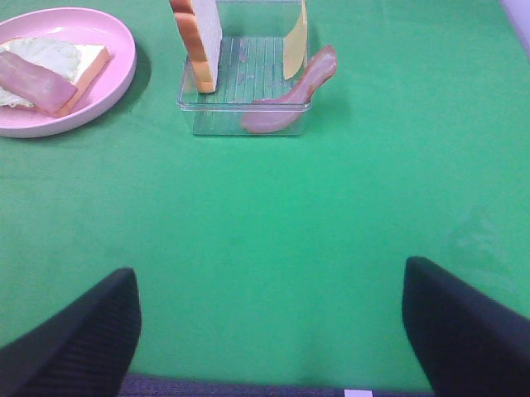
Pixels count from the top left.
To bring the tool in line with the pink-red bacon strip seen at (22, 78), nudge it left.
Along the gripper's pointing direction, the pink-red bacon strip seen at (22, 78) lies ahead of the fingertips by 13.9 in.
